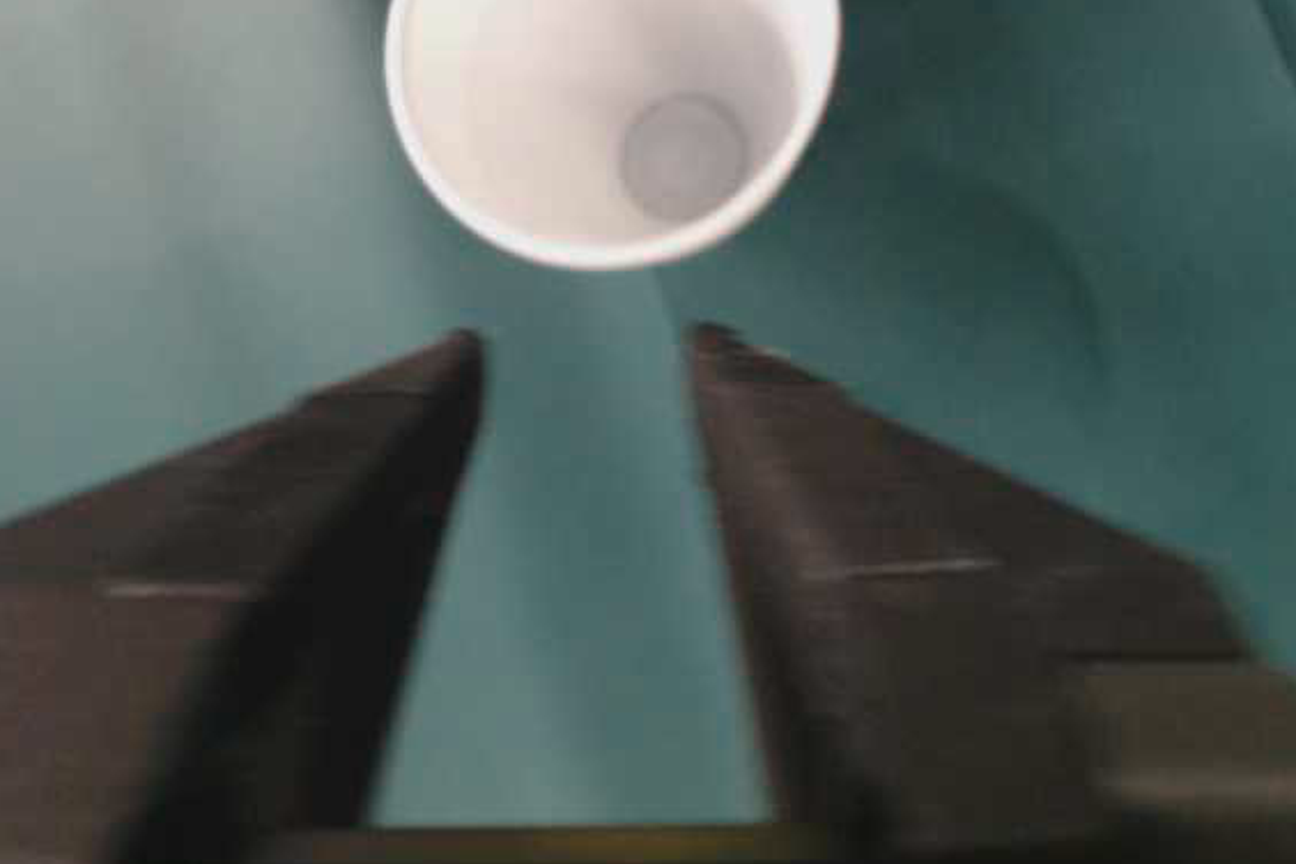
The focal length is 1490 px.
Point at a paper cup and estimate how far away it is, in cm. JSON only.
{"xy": [610, 37], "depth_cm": 31.3}
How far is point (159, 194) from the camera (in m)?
0.351
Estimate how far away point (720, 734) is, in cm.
31.0
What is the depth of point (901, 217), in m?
0.317
